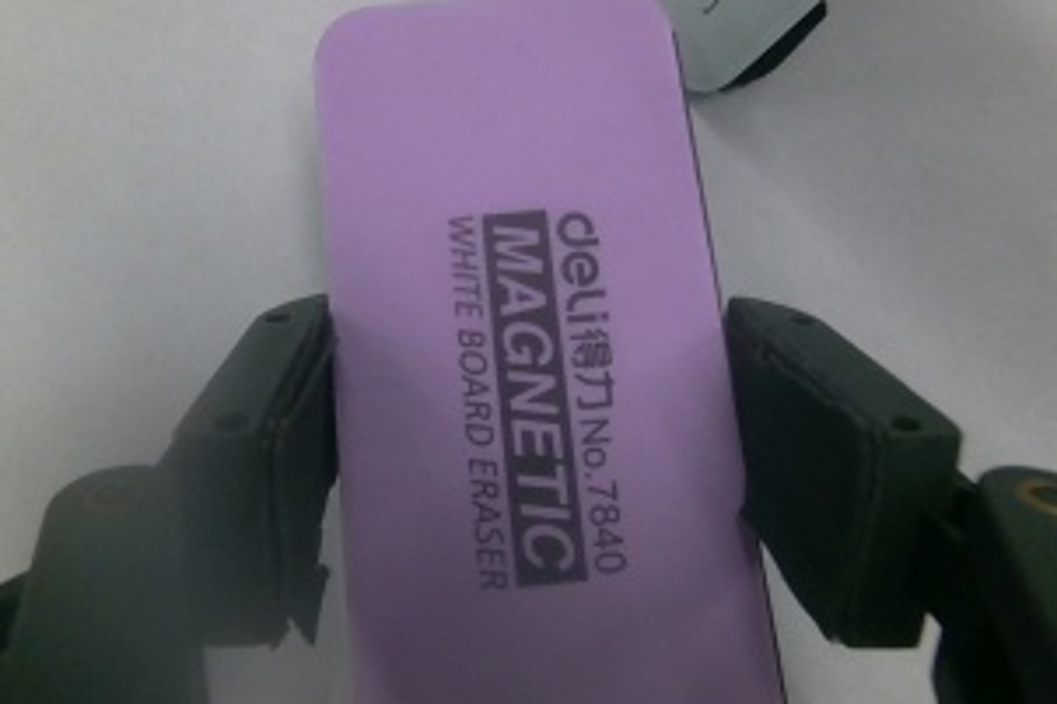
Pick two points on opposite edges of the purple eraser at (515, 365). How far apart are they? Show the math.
Physical size ≈ 4.2 cm
Edges: (337, 378), (721, 352)
Size in pixels = √((721 − 337)² + (378 − 352)²) = 385 px
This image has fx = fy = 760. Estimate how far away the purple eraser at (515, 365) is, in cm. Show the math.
Distance = focal length × physical size / size in pixels = 760 × 4.2 / 385 = 8.3 cm
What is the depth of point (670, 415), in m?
0.08
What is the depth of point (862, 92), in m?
0.13
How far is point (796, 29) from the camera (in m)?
0.12
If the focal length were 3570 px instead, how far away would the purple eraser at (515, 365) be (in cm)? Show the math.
Distance = focal length × physical size / size in pixels = 3570 × 4.2 / 385 = 38.9 cm
